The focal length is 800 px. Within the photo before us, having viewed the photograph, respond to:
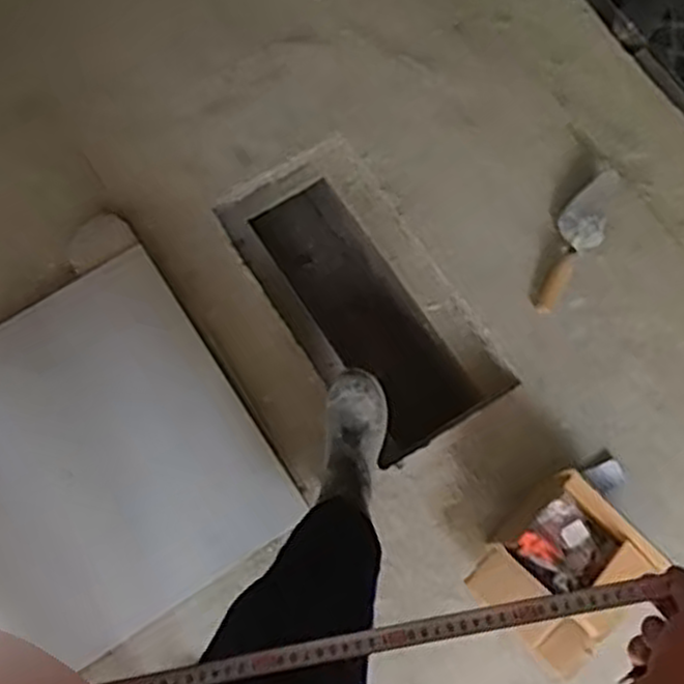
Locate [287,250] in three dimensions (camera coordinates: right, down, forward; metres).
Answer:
(-0.134, -0.226, 1.959)

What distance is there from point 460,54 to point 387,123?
0.784ft

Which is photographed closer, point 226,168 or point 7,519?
point 7,519

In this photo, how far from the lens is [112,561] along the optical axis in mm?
1395

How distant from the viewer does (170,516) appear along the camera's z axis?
1.43 m

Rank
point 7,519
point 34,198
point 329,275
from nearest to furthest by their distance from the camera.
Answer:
point 7,519 → point 34,198 → point 329,275

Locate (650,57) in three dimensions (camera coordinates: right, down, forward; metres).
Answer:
(0.685, -0.632, 1.762)

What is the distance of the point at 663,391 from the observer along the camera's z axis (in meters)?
1.46

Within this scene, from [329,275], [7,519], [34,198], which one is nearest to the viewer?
[7,519]

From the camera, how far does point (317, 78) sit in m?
1.67

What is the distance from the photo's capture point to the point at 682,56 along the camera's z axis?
1.70 m

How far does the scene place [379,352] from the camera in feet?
5.91

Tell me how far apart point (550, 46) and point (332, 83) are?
1.569 ft

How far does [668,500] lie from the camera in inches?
57.48

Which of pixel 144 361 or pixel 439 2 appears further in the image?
pixel 439 2

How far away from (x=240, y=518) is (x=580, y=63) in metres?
1.16

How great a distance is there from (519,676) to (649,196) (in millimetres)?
962

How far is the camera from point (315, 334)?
1586mm

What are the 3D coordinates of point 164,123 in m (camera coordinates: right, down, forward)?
(-0.354, -0.435, 1.579)

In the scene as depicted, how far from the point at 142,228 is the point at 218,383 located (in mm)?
337

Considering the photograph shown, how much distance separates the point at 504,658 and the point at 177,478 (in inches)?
25.24

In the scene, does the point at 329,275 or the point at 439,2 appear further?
the point at 329,275

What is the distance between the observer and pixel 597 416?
4.802 ft
